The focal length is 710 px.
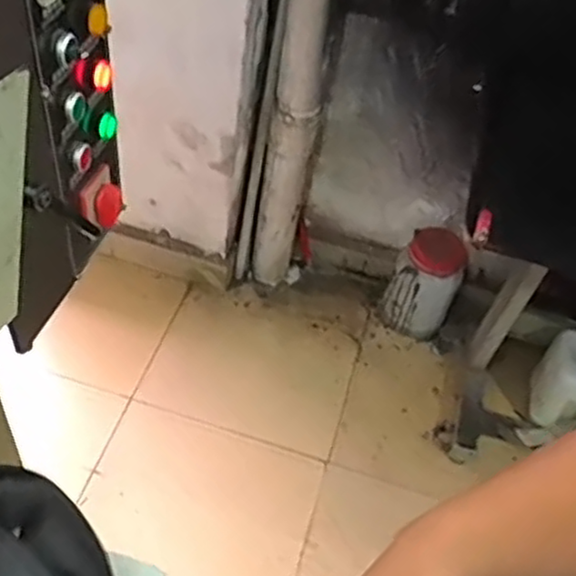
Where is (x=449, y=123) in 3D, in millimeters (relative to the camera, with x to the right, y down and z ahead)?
(382, -388, 1673)

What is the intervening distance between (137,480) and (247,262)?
67.4cm

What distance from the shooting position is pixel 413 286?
1832 millimetres

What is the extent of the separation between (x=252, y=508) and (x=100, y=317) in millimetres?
682

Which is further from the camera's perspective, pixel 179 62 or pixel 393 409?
pixel 393 409

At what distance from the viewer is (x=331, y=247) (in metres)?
2.061

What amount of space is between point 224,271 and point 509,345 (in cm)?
77.8

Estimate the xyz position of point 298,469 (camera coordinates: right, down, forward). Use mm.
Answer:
(25, 422, 1650)

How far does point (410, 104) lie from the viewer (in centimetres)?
164.7

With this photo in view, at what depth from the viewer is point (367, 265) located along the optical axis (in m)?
2.059

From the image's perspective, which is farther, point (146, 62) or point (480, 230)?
point (146, 62)

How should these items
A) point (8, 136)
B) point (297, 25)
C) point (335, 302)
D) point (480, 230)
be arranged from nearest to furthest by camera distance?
1. point (8, 136)
2. point (480, 230)
3. point (297, 25)
4. point (335, 302)

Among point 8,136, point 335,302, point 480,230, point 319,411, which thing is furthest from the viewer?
point 335,302

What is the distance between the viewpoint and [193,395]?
1701mm

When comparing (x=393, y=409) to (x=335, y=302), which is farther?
(x=335, y=302)

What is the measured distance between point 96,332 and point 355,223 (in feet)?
2.500

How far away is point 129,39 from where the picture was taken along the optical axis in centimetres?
146.9

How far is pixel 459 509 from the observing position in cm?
37.5

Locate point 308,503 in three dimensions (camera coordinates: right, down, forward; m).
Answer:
(0.046, 0.491, 1.614)

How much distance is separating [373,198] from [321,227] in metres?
0.210

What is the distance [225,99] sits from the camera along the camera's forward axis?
1534 millimetres

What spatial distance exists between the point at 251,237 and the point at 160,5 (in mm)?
677

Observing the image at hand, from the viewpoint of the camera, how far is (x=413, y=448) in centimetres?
171.1
